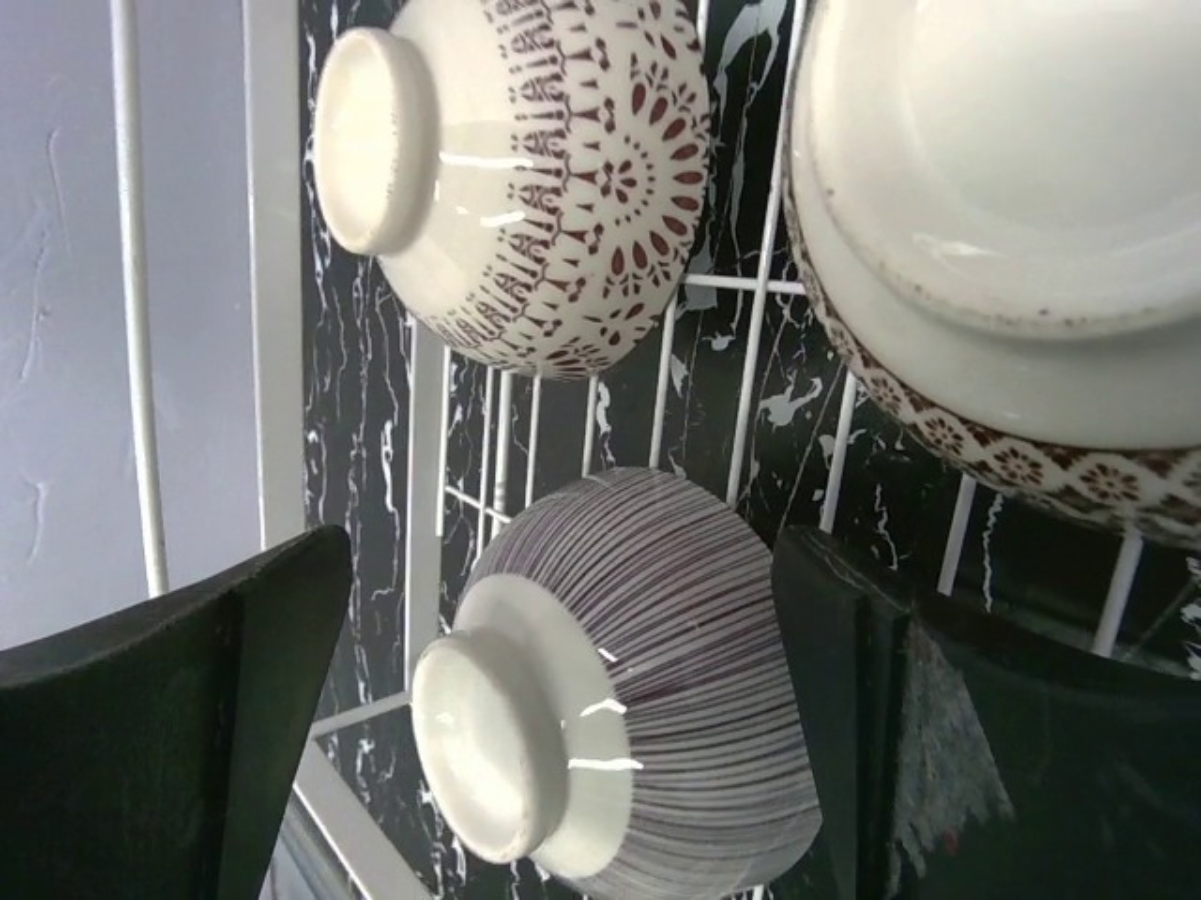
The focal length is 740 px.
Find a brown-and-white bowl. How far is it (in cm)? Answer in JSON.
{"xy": [511, 149], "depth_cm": 15.4}
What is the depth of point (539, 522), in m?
0.177
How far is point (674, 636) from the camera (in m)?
0.149
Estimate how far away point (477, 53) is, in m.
0.154
